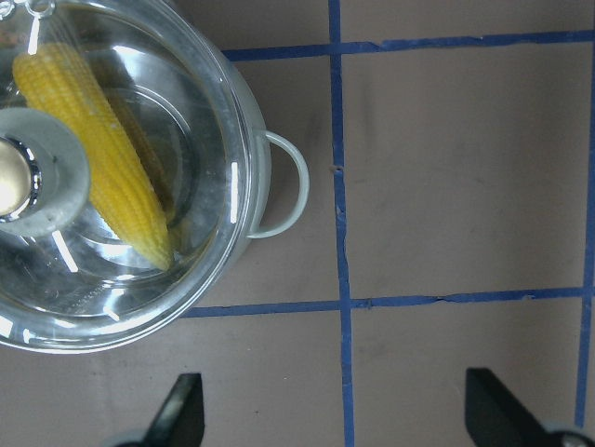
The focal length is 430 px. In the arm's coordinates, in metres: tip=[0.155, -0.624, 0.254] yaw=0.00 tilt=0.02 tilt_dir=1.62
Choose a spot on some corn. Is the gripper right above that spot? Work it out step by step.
Corn: at (54, 78)
Spot straight below the gripper: (313, 260)
Gap right in the image ≈ -0.177 m
Gap up in the image ≈ 0.148 m
Image right, in the arm's axes = (cos(yaw), sin(yaw)) = (cos(0.00), sin(0.00)) = (1.000, 0.000)
Image up, in the arm's axes = (-sin(yaw), cos(yaw)) = (0.000, 1.000)
Move = gap right × image right + gap up × image up = -0.177 × (1.000, 0.000) + 0.148 × (0.000, 1.000) = (-0.177, 0.148) m
Goal = tip + move = (0.155, -0.624) + (-0.177, 0.148) = (-0.022, -0.476) m
Length of the move = √((-0.177)² + 0.148²) = 0.231 m
Lined up (within 0.02 m)? 0.231 ≥ 0.02, so no
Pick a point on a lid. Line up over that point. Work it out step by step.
Lid: at (125, 157)
Spot straight below the gripper: (313, 260)
Gap right in the image ≈ -0.138 m
Gap up in the image ≈ 0.095 m
Image right, in the arm's axes = (cos(yaw), sin(yaw)) = (cos(0.00), sin(0.00)) = (1.000, 0.000)
Image up, in the arm's axes = (-sin(yaw), cos(yaw)) = (0.000, 1.000)
Move = gap right × image right + gap up × image up = -0.138 × (1.000, 0.000) + 0.095 × (0.000, 1.000) = (-0.138, 0.095) m
Goal = tip + move = (0.155, -0.624) + (-0.138, 0.095) = (0.017, -0.529) m
Length of the move = √((-0.138)² + 0.095²) = 0.168 m
Lined up already (within 0.02 m)? 0.168 ≥ 0.02, so no
